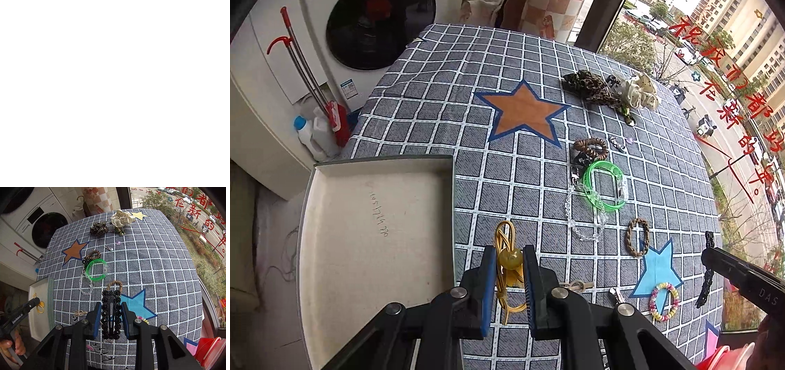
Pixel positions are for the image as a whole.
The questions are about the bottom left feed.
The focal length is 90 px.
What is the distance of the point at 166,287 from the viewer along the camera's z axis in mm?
226

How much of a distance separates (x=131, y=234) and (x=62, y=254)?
341mm

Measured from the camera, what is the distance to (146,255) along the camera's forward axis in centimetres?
26.8

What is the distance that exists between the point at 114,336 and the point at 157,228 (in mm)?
434

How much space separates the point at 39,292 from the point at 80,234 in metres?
0.37

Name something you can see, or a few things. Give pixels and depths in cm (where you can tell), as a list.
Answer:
- tray (40, 288): 33.8 cm
- black beaded hair clip (111, 313)
- ornament (40, 306): 18.2 cm

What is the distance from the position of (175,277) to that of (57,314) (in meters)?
0.44

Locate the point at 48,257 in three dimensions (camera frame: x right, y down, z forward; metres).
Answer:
(-0.360, -0.153, 0.394)

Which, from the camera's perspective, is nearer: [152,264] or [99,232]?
[152,264]

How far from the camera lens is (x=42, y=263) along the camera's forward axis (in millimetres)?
391

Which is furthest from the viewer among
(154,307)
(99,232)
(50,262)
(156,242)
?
(50,262)

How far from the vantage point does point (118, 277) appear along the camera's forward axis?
0.27 meters

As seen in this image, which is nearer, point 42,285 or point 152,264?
point 152,264

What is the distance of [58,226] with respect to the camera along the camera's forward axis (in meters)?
0.76

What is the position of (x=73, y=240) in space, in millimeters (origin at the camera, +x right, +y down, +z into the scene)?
(-197, -225, 387)

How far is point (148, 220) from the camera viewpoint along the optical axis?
12.81 inches

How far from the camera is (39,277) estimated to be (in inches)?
14.52

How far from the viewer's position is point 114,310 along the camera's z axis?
11.3 cm
